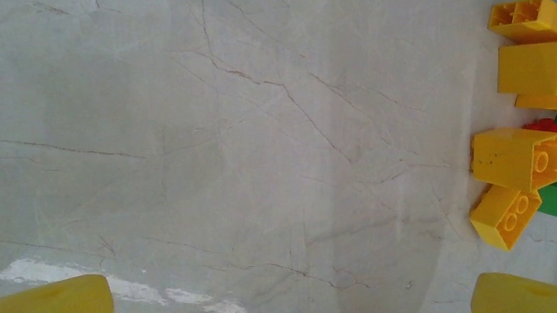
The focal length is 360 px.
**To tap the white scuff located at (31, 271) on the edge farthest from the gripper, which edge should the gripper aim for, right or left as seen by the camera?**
left

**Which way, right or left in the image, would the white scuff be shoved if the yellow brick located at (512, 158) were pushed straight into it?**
left

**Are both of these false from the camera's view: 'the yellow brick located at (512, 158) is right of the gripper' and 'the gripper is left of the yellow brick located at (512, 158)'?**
no

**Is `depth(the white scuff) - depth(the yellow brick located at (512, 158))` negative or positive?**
negative

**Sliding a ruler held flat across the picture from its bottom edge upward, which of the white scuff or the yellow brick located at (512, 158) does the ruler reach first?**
the white scuff

